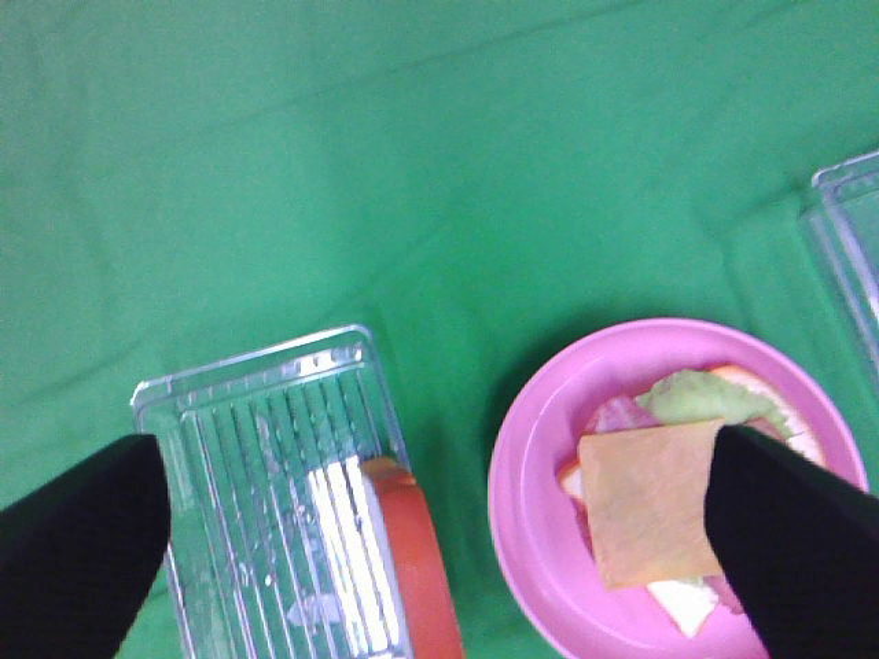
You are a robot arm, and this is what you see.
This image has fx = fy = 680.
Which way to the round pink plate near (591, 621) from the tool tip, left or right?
right
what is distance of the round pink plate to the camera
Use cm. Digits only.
38.2
